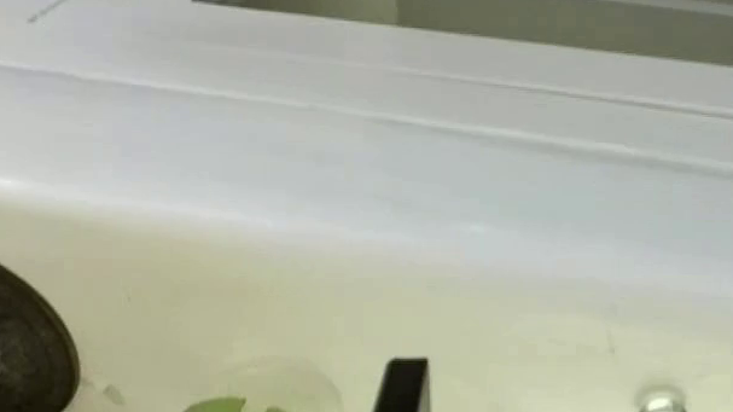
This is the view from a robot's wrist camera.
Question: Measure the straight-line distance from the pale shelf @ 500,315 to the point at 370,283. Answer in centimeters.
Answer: 4.7 centimeters.

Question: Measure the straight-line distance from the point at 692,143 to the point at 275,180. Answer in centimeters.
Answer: 16.9 centimeters.

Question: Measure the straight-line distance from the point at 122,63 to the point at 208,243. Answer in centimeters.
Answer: 12.0 centimeters.

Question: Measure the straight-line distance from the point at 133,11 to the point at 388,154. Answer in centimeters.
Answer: 17.5 centimeters.

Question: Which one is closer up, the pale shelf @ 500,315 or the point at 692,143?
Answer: The pale shelf @ 500,315.

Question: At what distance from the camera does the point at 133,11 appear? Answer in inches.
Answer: 17.7 inches.

